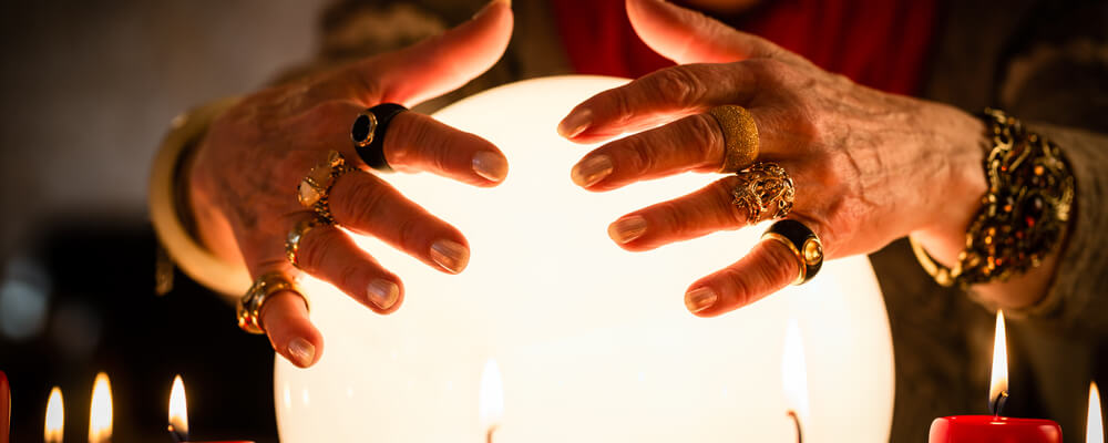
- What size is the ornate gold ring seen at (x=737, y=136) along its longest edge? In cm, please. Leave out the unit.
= 2.0
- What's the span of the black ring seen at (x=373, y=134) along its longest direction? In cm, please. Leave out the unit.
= 2.1
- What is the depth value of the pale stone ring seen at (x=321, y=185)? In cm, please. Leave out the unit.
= 35.6
